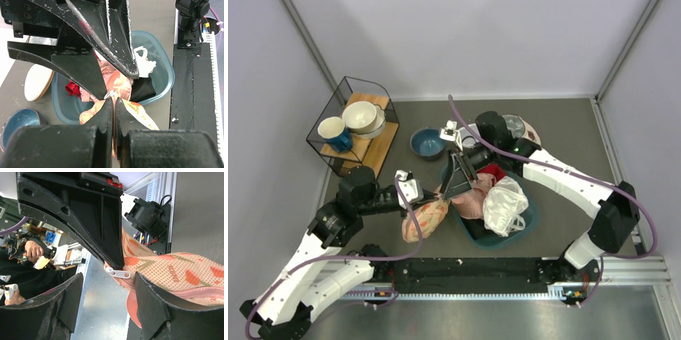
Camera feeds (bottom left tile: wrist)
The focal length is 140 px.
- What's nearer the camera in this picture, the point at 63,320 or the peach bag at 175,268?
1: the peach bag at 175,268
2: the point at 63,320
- 2
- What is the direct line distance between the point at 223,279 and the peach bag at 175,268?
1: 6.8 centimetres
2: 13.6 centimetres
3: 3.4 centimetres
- 1
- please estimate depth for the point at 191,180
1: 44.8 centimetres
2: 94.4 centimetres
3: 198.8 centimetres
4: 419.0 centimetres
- 1
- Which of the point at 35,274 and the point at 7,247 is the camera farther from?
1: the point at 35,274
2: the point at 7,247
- 1
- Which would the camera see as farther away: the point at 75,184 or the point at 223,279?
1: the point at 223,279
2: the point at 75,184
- 1
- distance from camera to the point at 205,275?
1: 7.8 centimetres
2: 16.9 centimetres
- 2
